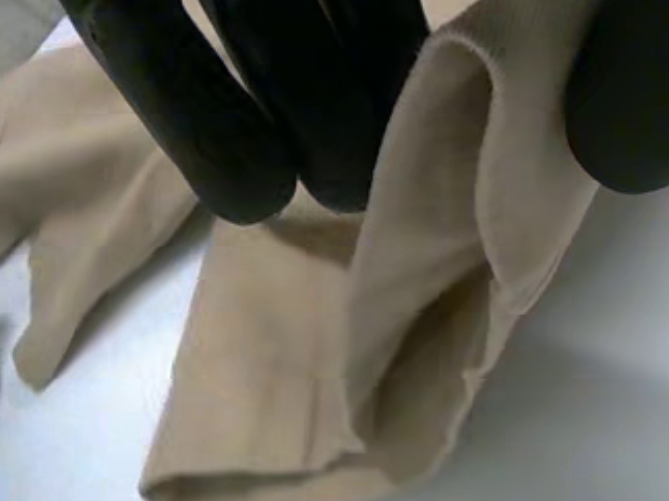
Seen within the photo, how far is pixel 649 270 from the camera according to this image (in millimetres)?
223

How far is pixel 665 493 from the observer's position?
0.631ft

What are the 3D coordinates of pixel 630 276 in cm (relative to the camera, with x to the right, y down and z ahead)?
(8.5, 0.8, 22.5)

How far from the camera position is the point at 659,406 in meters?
0.203

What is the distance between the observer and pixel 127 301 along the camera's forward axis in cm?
38.2

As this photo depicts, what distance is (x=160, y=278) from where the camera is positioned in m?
0.377

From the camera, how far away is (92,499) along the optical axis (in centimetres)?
31.9

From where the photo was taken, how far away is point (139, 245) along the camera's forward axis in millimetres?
377

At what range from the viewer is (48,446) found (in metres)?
0.356

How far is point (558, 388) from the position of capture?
22.2cm

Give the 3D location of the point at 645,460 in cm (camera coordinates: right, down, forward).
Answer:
(7.8, 5.3, 19.9)

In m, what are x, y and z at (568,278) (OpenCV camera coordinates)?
(0.070, 0.008, 0.237)
